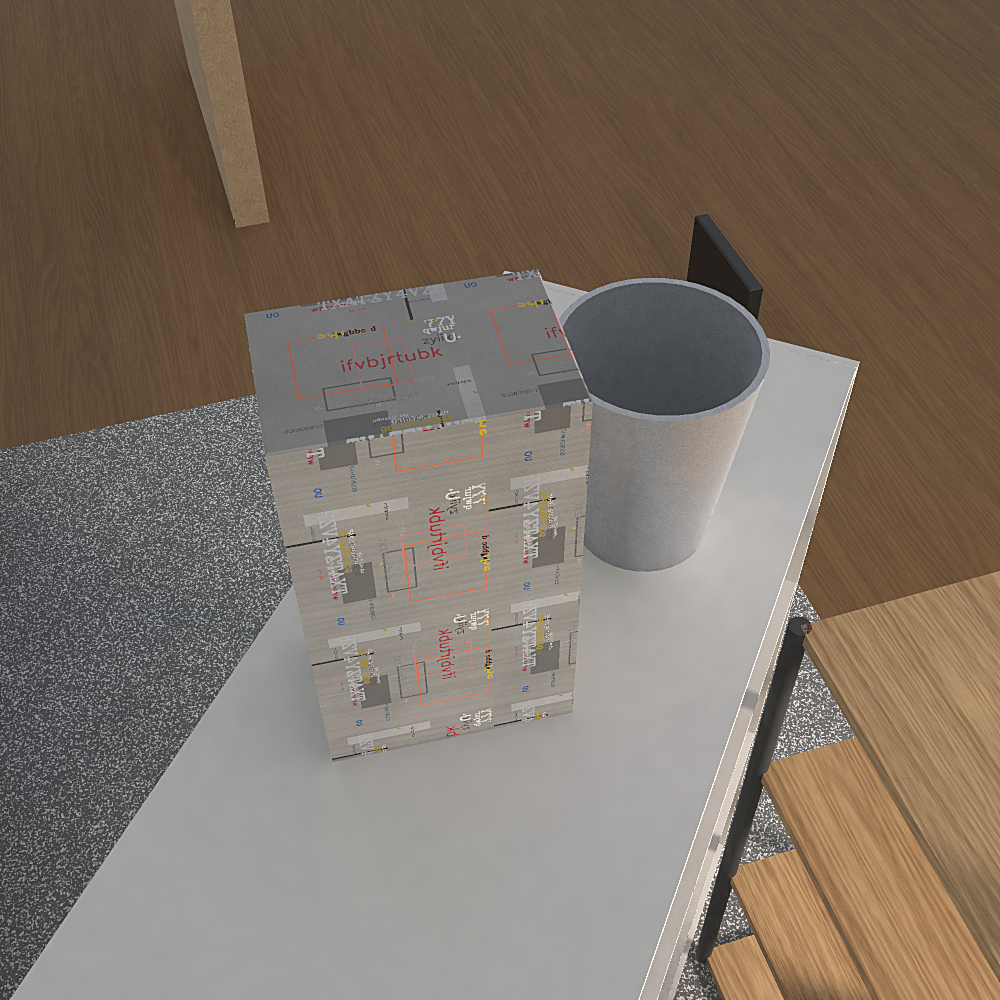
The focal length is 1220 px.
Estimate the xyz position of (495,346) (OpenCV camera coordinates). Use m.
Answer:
(-0.001, -0.047, 0.376)

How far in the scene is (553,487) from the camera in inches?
15.13

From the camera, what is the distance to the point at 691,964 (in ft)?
3.150

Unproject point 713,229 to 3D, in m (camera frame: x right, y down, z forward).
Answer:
(0.458, -0.580, 2.610)

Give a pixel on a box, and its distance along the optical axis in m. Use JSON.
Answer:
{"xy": [429, 503], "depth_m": 0.376}

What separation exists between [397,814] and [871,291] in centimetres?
259.7

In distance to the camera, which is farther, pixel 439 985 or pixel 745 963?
pixel 745 963

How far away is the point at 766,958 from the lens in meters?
0.815

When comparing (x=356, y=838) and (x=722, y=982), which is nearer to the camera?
(x=356, y=838)

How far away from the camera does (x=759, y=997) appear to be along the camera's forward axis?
0.934 metres

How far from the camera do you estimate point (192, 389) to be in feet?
8.595

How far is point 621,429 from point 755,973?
645mm

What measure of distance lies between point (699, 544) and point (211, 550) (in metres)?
0.804

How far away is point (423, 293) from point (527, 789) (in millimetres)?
195

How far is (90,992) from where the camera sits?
41.6cm

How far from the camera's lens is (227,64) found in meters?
2.697

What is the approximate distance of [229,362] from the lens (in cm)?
267.7

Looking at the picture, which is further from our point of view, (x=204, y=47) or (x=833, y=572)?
(x=204, y=47)
